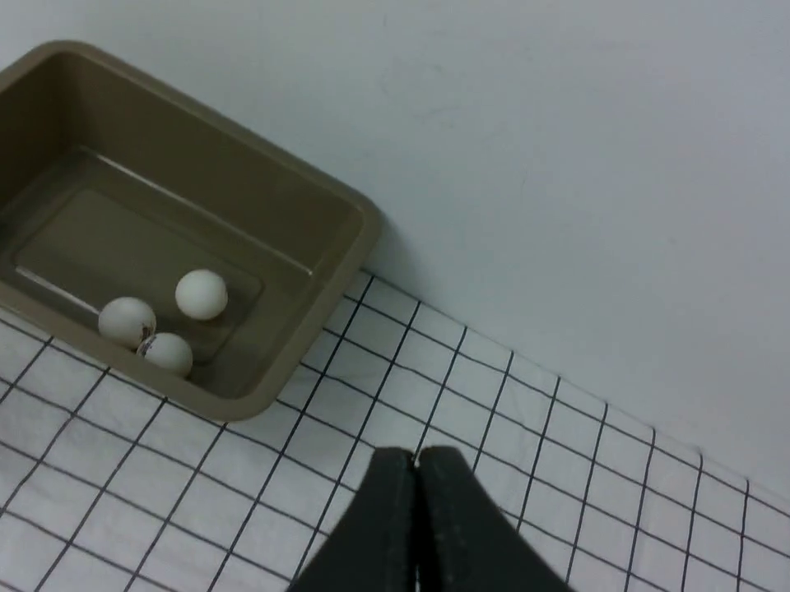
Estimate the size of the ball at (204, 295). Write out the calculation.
Actual size ≈ 3.9 cm
Opposite edges: (174, 295), (227, 295)
Apparent size = 227 - 174 = 53 px
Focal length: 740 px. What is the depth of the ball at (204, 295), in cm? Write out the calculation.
Depth = focal length · actual size / apparent size = 740 · 3.9 / 53 = 54.5 cm
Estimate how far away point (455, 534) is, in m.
0.087
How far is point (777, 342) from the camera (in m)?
0.538
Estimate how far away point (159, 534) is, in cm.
51.0
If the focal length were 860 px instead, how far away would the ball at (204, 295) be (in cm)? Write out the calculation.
Depth = focal length · actual size / apparent size = 860 · 3.9 / 53 = 63.3 cm
